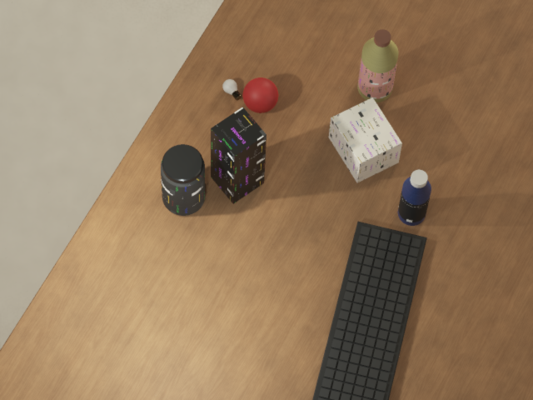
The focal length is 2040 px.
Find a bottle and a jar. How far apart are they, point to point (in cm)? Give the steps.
Bottle: pixel (415, 198), depth: about 363.7 cm
Jar: pixel (182, 180), depth: about 360.2 cm
Offset in the image plane: about 41.5 cm
Depth offset = 363.7 - 360.2 = 3.5 cm
Total distance = sqrt(offset in the image plane^2 + depth offset^2) = sqrt(41.5^2 + 3.5^2) = 41.6 cm
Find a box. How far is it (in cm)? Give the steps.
Pixel: (365, 140)
Opposite edges: (346, 110), (383, 169)
Apparent size = sqrt((383 - 346)^2 + (169 - 110)^2) = 70 px
Physical size: about 13.1 cm
Depth = focal length * physical size / apparent size = 2040 * 13.1 / 70 = 381.8 cm
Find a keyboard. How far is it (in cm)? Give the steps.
Pixel: (371, 315)
Opposite edges: (335, 310), (405, 326)
Apparent size = sqrt((405 - 335)^2 + (326 - 310)^2) = 72 px
Physical size: about 12.8 cm
Depth = focal length * physical size / apparent size = 2040 * 12.8 / 72 = 362.7 cm
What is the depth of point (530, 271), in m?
3.702
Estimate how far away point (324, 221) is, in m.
3.735
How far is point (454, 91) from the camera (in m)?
3.857
